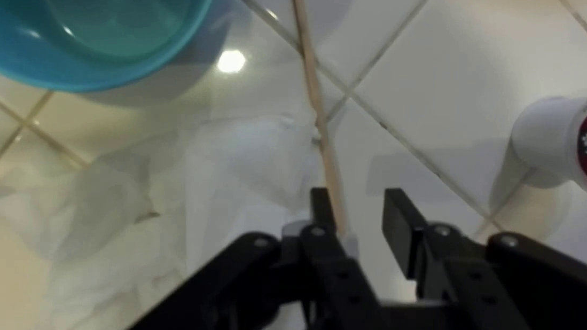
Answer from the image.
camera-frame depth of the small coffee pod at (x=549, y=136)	7.4 inches.
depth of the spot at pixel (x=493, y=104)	8.4 inches.
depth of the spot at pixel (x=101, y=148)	7.4 inches.
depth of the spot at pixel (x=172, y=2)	7.1 inches.
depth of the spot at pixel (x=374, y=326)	3.1 inches.
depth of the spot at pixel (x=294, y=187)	7.5 inches.
